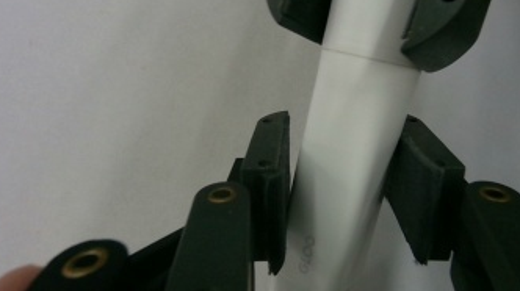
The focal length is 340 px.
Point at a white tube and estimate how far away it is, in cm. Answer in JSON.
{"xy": [367, 74], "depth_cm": 7.0}
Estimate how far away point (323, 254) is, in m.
0.083
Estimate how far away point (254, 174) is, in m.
0.073
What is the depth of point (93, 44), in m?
0.186
